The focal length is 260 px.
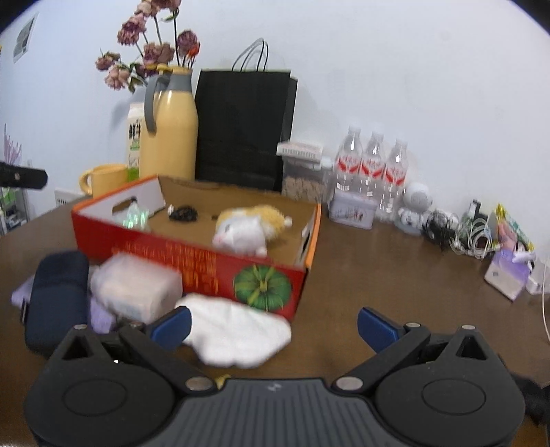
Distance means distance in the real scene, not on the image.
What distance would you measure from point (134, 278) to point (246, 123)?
1.542ft

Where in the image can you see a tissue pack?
(508,275)

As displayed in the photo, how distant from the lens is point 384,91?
53.4 centimetres

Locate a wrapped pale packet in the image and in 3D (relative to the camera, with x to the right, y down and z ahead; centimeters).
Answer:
[136, 289], at (-13.3, 3.9, 21.5)

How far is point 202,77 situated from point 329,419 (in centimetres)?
71.3

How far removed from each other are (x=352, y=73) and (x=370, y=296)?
1.862ft

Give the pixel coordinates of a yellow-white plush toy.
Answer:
[250, 226]

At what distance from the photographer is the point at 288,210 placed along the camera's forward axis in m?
0.442

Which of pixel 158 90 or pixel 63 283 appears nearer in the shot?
pixel 63 283

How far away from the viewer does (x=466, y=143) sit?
20.53 inches

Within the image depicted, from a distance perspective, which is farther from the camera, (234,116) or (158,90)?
(234,116)

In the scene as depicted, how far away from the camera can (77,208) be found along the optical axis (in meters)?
0.276

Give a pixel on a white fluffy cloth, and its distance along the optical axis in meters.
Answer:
[237, 330], 0.223 meters

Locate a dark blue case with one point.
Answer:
(57, 295)

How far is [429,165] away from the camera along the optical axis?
58.3cm

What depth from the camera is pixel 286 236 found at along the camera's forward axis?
45.0cm

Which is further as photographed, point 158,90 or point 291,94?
point 291,94

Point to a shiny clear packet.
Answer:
(136, 218)

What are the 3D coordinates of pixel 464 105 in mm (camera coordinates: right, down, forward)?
(521, -395, 477)

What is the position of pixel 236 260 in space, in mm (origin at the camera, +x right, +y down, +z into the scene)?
(-37, 11, 240)

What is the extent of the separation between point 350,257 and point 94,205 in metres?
0.422

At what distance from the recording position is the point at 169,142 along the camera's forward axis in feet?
1.566

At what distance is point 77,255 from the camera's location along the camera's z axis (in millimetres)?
227
